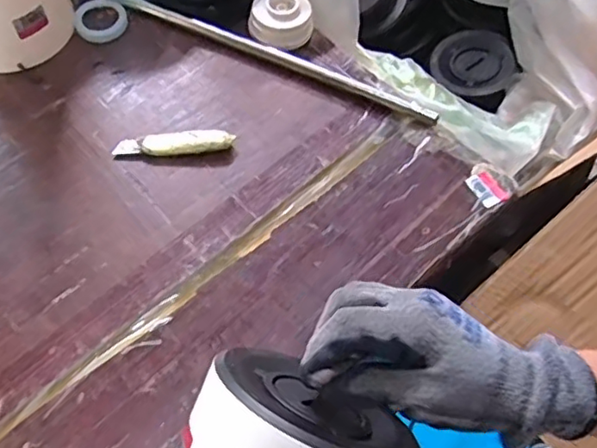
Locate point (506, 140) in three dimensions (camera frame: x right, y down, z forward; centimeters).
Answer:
(21.9, -8.8, 65.7)

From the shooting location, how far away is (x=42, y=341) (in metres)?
0.463

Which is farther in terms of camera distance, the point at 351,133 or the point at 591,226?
the point at 351,133

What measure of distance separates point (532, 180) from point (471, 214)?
0.155 metres

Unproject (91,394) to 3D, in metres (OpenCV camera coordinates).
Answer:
(-0.158, 0.130, 0.448)

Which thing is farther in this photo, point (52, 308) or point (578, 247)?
point (578, 247)

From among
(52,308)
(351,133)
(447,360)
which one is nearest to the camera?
(447,360)

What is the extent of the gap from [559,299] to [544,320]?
22mm

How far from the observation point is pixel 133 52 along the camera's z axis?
24.63 inches

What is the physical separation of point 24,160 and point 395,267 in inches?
13.90

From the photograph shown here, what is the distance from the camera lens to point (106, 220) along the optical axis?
1.704ft

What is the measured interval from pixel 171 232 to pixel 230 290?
76 mm

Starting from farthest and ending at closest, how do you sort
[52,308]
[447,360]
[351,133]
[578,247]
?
[351,133]
[578,247]
[52,308]
[447,360]

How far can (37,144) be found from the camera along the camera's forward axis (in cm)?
55.6

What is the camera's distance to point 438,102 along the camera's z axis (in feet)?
2.189

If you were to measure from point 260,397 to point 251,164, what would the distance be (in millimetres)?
288

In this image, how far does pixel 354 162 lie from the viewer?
1.931 ft

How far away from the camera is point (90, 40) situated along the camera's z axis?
626 mm

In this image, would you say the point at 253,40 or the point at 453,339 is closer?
the point at 453,339

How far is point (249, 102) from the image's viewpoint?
23.91 inches

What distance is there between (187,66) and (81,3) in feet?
0.490

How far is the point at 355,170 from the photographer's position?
22.64 inches

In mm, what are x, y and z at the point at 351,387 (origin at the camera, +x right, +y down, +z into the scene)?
(30, 93, 345)
